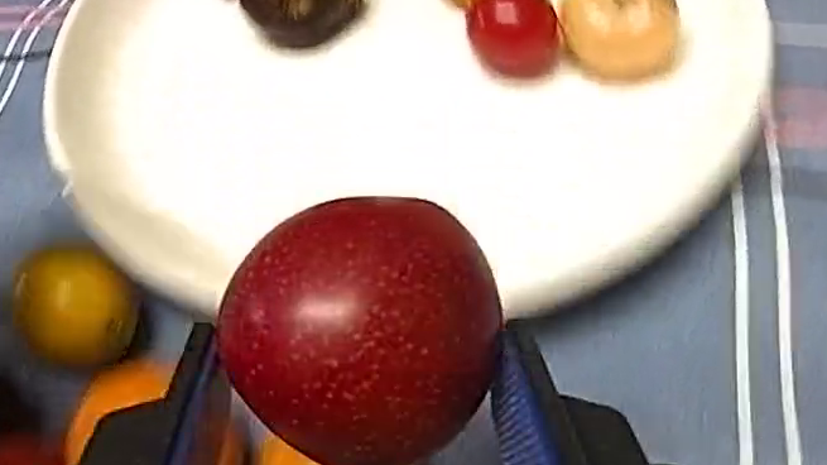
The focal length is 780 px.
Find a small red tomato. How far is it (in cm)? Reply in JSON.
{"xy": [513, 24], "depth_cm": 25.3}
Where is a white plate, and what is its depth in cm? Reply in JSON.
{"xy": [190, 133], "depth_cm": 27.5}
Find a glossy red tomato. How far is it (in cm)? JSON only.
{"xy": [14, 458], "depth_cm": 17.9}
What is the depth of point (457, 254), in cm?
11.1
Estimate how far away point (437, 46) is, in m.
0.285
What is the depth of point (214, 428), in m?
0.104
